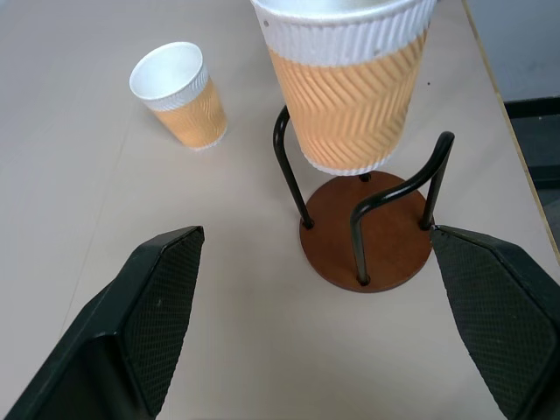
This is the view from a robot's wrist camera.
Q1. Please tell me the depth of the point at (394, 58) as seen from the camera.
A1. 12.4 centimetres

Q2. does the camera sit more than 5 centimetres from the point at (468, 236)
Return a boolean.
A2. True

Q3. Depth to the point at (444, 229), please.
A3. 9.6 centimetres

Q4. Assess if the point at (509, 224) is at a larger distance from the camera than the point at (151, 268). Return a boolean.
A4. True

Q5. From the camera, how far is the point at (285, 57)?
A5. 13.2 centimetres

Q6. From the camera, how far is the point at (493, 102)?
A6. 30.8 centimetres

